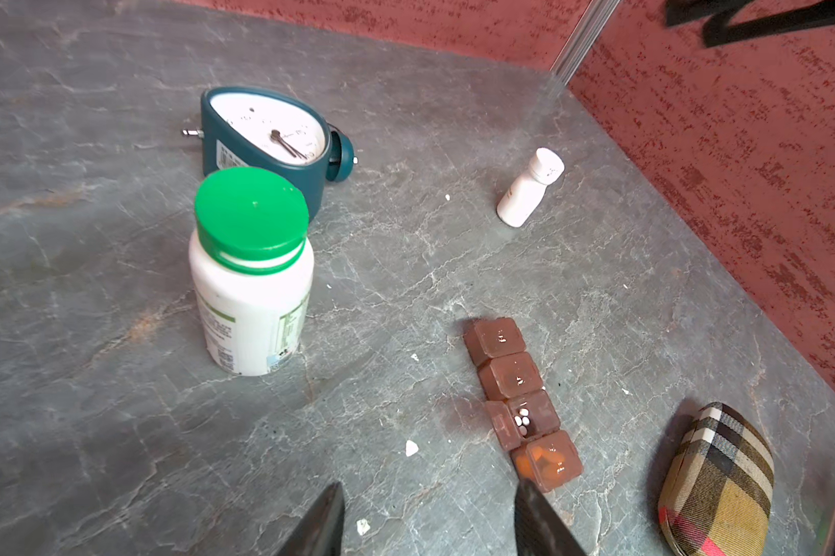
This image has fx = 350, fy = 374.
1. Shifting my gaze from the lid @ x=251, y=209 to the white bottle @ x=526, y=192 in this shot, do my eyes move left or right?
right
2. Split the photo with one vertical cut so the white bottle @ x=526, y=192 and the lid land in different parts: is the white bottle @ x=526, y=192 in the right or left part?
right
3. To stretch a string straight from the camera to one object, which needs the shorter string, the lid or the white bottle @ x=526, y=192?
the lid
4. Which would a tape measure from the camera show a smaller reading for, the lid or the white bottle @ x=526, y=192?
the lid
